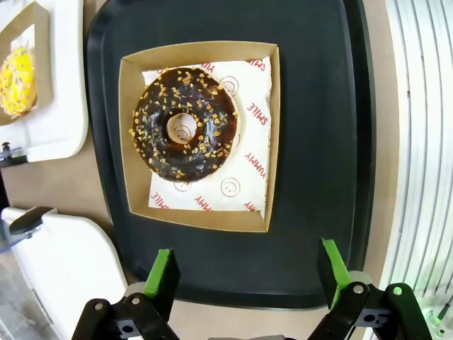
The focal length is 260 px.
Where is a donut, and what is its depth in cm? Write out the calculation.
Pixel: (185, 124)
Endpoints: (148, 86), (221, 165)
Span in pixels = sqrt((221 - 148)^2 + (165 - 86)^2) = 108 px
Physical span ≈ 8.7 cm
Depth = focal length * physical span / span in pixels = 260 * 8.7 / 108 = 20.9 cm
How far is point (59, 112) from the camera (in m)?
0.26
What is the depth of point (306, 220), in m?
0.23
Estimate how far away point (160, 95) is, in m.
0.19
